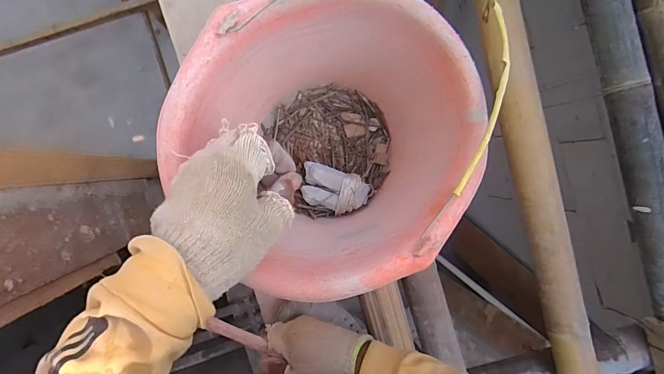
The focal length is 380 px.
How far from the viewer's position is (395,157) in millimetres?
511

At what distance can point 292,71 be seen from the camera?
0.464m

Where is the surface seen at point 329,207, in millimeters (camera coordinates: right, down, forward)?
(-3, 27, 498)

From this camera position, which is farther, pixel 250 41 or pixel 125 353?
pixel 250 41

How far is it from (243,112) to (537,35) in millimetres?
1225

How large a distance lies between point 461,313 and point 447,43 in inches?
70.95

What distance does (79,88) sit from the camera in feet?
6.857

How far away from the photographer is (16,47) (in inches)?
67.78

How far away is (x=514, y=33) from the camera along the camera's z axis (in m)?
0.561

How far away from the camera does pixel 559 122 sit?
1369 millimetres

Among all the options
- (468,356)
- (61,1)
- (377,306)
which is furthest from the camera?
(61,1)

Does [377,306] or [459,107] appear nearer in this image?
[459,107]

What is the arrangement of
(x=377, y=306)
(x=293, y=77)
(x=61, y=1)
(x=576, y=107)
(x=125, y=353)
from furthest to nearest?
1. (x=61, y=1)
2. (x=576, y=107)
3. (x=377, y=306)
4. (x=293, y=77)
5. (x=125, y=353)

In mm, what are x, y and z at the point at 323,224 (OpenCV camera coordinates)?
(-11, 49, 496)

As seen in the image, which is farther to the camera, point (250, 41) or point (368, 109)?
point (368, 109)

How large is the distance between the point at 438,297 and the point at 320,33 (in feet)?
1.309

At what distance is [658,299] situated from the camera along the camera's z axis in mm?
621

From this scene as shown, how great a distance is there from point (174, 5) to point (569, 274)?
69.6cm

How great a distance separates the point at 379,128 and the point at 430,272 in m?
0.224

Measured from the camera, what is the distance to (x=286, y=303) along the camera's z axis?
1.644ft

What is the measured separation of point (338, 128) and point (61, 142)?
2.182m

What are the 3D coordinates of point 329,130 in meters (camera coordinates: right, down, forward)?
(-0.003, -0.078, 0.521)

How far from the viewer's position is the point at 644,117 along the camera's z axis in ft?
1.908
